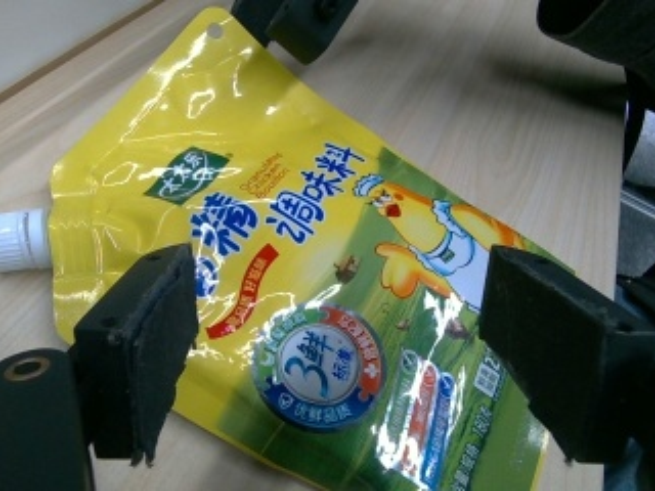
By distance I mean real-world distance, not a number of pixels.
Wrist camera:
The spot at (269, 309) to the spot at (525, 86), how far?
Answer:
The vector from the spot at (269, 309) to the spot at (525, 86) has a length of 24.3 cm.
Give the depth of the spot at (525, 86) relative to the camera.
Answer:
The estimated depth of the spot at (525, 86) from the camera is 29.7 cm.
I'd like the distance from the camera to the spot at (80, 385).
Answer:
The camera is separated from the spot at (80, 385) by 6.3 cm.
Guess how far the spot at (439, 254) is from the lens.
Answer:
The spot at (439, 254) sits 17.4 cm from the camera.
How far away from the viewer does the spot at (600, 197) sit?
Answer:
The image puts the spot at (600, 197) at a depth of 25.4 cm.
Between the spot at (531, 144) and the spot at (11, 336), what's closest to the camera?
Answer:
Between the spot at (531, 144) and the spot at (11, 336), the lens is nearest to the spot at (11, 336).
How far are the spot at (80, 385) and the spot at (531, 144) from each other?
Answer:
Taking depth into account, the spot at (80, 385) and the spot at (531, 144) are 26.7 cm apart.
Estimate depth: the spot at (269, 309).
Answer:
In this image, the depth of the spot at (269, 309) is roughly 15.0 cm.
